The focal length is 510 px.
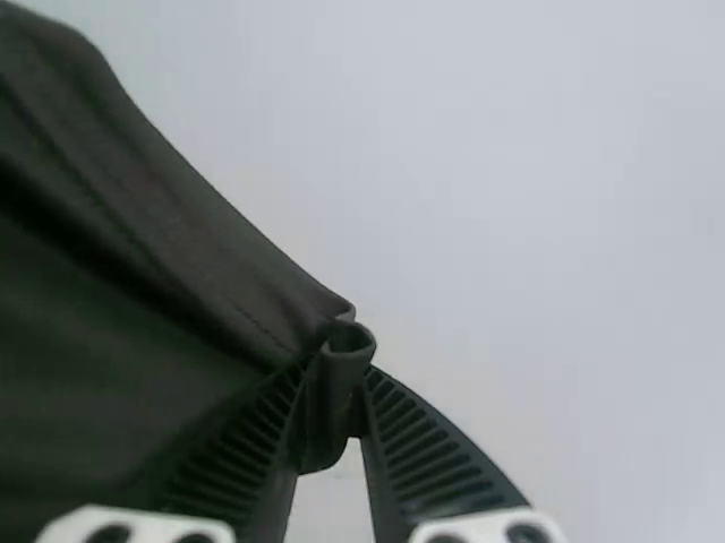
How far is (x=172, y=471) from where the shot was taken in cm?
8.6

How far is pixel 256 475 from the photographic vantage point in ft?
0.290

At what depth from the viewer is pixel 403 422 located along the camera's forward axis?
10.5 centimetres

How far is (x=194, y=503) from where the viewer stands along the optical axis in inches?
3.18

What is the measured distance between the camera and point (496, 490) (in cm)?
8.8

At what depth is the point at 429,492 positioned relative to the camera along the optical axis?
0.087 metres

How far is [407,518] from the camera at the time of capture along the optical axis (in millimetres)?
81

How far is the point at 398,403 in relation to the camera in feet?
0.364

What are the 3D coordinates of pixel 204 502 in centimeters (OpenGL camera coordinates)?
(-2.4, -3.7, -8.2)

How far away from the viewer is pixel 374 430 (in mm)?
103
